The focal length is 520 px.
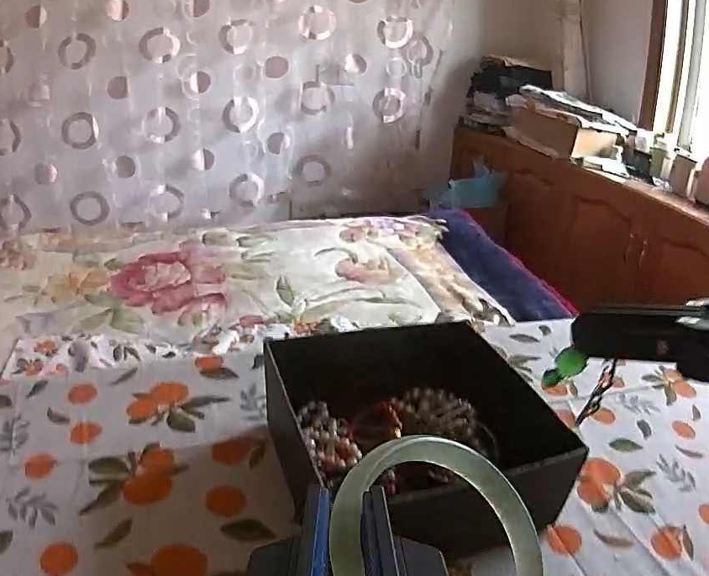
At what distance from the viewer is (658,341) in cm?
15.9

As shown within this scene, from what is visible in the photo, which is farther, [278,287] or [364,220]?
[364,220]

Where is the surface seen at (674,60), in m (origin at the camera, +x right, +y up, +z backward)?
(1.252, 0.960, -1.630)

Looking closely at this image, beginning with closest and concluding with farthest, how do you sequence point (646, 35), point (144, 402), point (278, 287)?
point (144, 402) → point (278, 287) → point (646, 35)

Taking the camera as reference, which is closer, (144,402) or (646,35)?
(144,402)

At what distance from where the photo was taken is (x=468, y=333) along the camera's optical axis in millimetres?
311

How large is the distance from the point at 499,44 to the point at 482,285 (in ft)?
5.068

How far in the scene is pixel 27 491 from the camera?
0.746ft

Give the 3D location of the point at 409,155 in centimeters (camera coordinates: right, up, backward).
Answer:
(24.1, 58.9, -224.0)

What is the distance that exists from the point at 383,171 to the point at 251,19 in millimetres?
868

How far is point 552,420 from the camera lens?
237 mm

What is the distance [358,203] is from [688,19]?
5.435ft

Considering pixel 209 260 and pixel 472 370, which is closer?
pixel 472 370

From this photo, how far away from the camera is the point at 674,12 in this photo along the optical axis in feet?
5.045

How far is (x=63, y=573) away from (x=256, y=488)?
0.366 ft

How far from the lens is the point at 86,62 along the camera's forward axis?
5.395 feet

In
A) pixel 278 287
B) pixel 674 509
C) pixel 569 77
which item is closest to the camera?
pixel 674 509

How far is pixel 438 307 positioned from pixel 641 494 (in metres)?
0.811

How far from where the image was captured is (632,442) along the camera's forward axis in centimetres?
30.4

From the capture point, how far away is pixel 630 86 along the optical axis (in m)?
1.790

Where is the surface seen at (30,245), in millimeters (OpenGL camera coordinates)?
(-831, 140, -1151)

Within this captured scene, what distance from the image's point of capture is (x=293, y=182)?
215.5 centimetres

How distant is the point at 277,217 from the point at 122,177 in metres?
0.682
